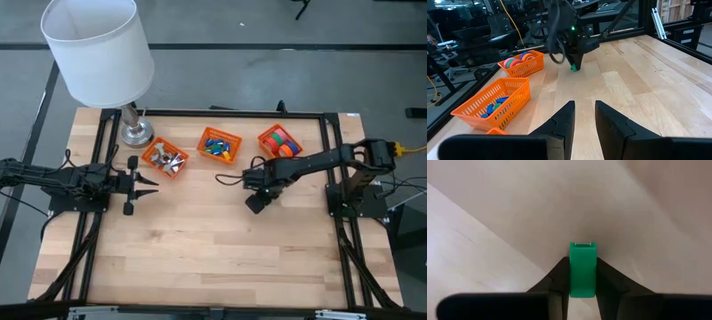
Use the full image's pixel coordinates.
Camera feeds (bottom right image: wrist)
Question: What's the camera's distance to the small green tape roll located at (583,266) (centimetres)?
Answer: 8.6

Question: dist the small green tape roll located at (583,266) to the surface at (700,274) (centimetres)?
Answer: 8.9

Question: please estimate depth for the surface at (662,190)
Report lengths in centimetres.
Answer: 8.6

